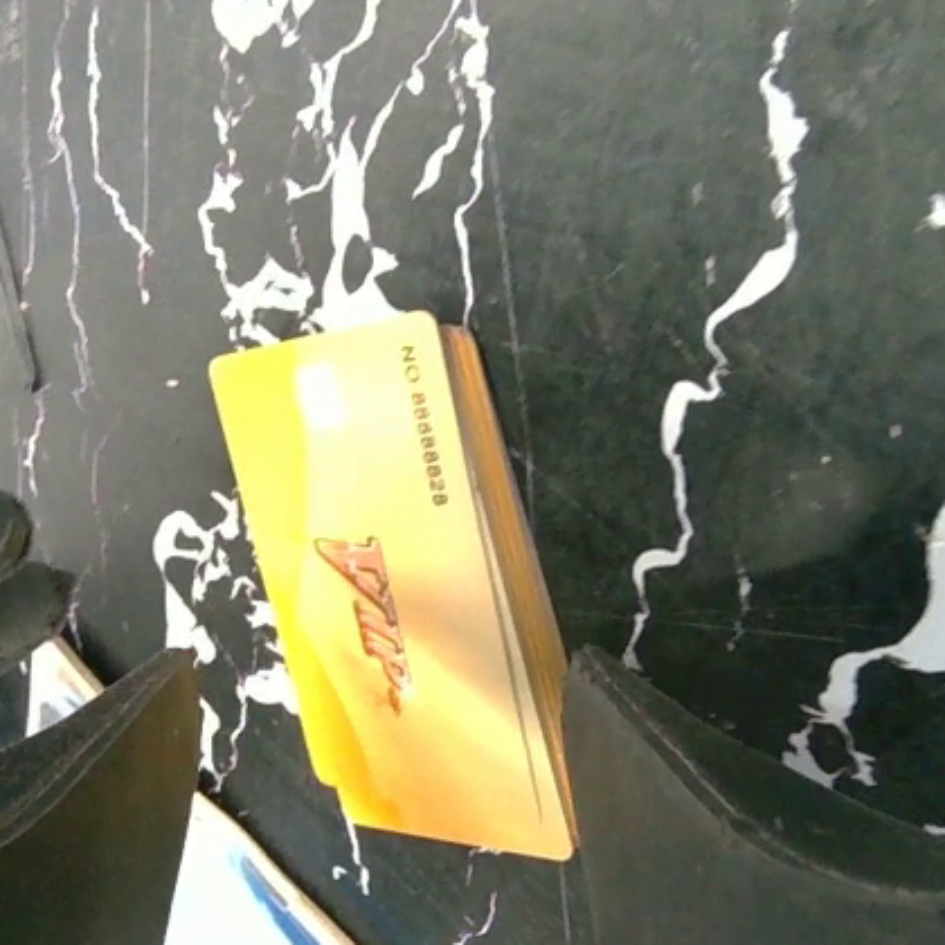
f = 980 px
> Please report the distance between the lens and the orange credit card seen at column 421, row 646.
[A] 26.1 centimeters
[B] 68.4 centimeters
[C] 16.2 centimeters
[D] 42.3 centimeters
[C]
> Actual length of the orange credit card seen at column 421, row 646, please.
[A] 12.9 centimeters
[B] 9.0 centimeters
[B]
